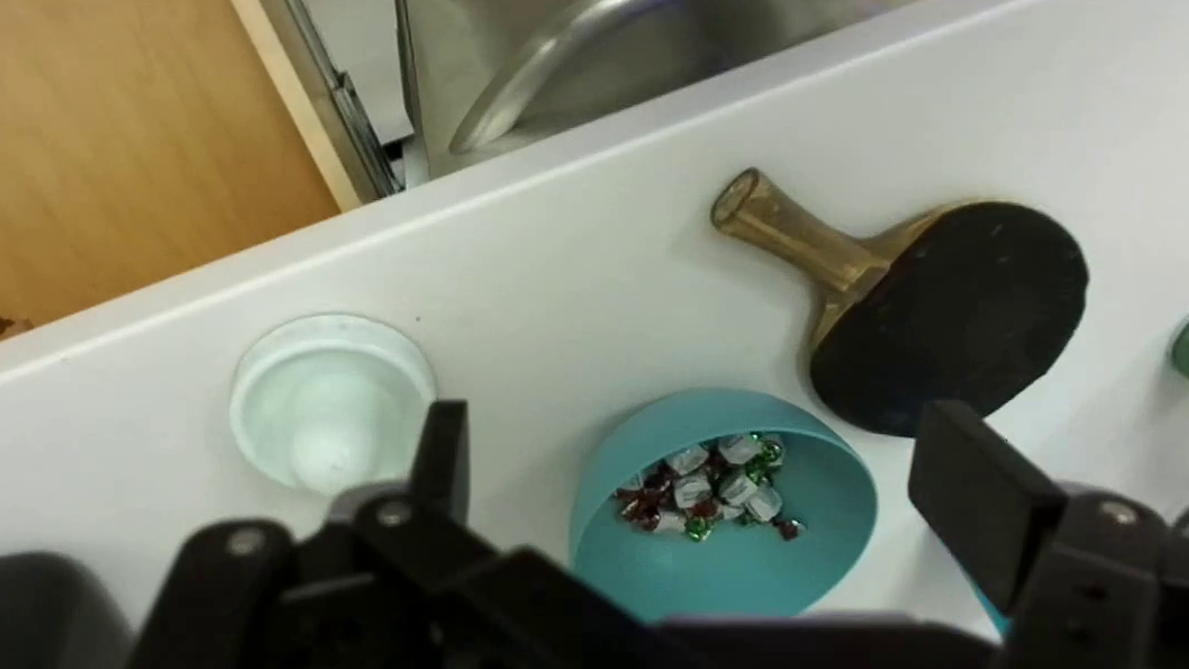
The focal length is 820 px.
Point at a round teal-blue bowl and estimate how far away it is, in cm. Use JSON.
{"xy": [709, 569], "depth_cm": 52.6}
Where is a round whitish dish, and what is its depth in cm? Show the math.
Pixel: (287, 398)
Opposite edges: (301, 489), (358, 316)
Size in the image = √((358 − 301)² + (489 − 316)²) = 182 px
True size ≈ 8.6 cm
Distance from the camera = focal length × true size ÷ size in the image = 820 × 8.6 ÷ 182 = 38.7 cm
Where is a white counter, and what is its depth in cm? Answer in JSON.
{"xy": [528, 259], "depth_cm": 40.2}
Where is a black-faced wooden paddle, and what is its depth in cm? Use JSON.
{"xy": [950, 322], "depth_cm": 44.9}
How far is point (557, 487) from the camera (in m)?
0.496
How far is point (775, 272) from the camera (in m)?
0.432
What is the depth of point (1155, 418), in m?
0.550
